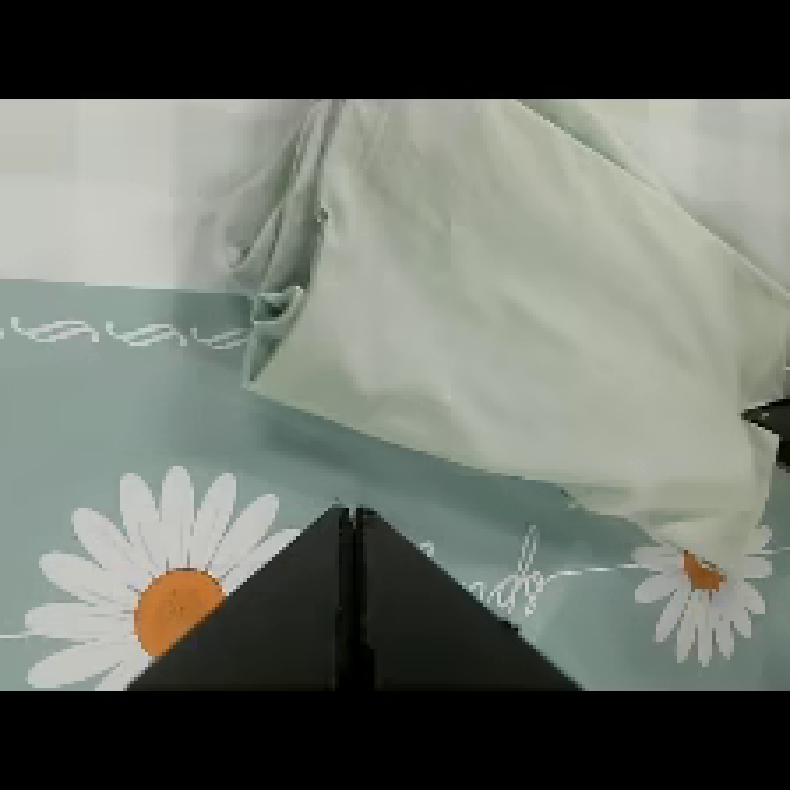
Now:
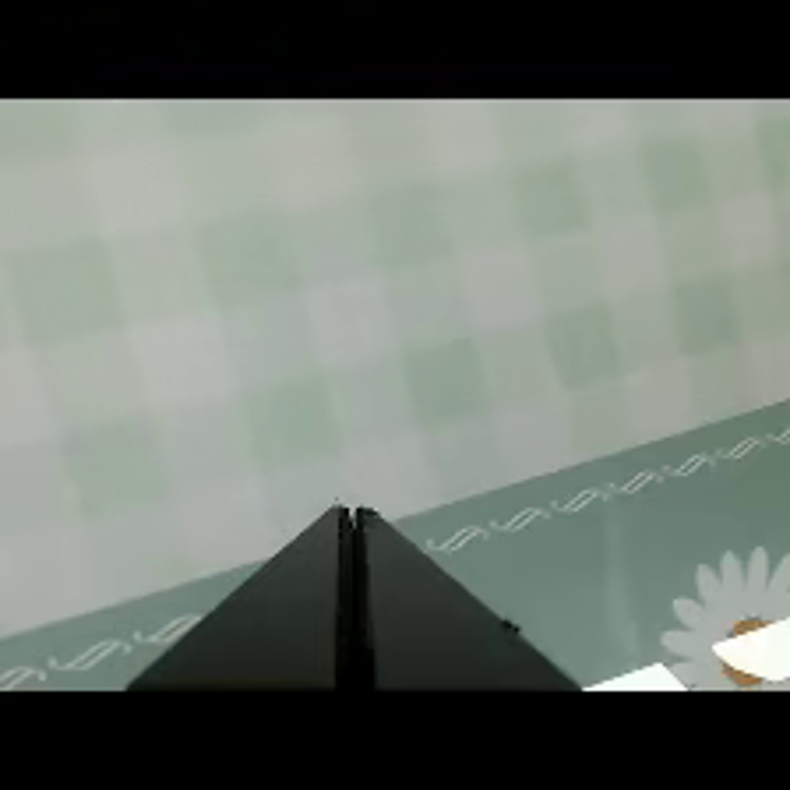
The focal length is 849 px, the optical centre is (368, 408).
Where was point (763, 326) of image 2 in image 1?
[759, 266]
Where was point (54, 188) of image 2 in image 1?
out of view
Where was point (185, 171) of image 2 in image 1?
out of view
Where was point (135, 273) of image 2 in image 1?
out of view
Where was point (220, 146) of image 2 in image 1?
out of view
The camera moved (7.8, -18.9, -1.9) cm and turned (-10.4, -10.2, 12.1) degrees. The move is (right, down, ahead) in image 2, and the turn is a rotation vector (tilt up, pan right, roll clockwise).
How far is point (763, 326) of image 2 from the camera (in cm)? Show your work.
In image 1: (759, 266)
Lens distortion: small
With the camera's turn undone = (759, 266) rotated by (10.4, 10.2, -12.1) degrees = (928, -36)
Parallax in y = -36 - 326 = -362 px
Pixels from centre = -36 - 408 = -444 px
Depth = (focal length × move down - pixels from centre × move ahead) / parallax = (849 × (-18.9) - (-444) × (-1.9)) / (-362) = (-16046.1 - 843.6) / (-362) = -16889.7 / (-362) = 46.7 cm
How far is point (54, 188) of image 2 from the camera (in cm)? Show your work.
In image 1: out of view, so can't triangulate
Depth ≈ 35.0 cm
